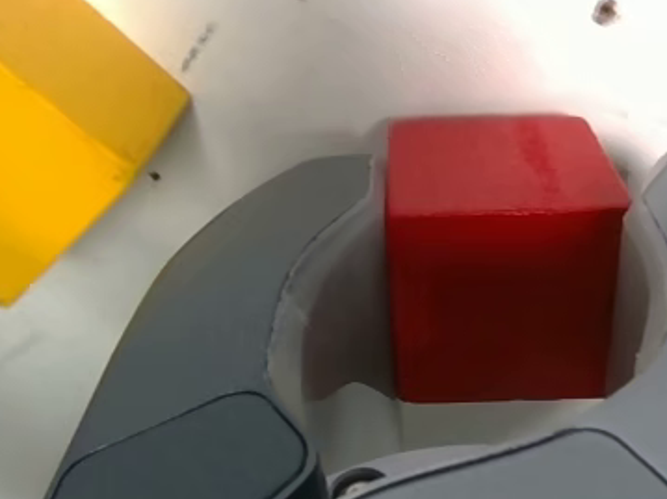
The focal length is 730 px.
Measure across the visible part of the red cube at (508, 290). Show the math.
Actual size ≈ 5.5 cm
Endpoints: (504, 118), (512, 400)
Size in pixels = √((512 − 504)² + (400 − 118)²) = 282 px
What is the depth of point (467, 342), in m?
0.12
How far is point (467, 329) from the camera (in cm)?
12.0
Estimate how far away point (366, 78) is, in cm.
15.1
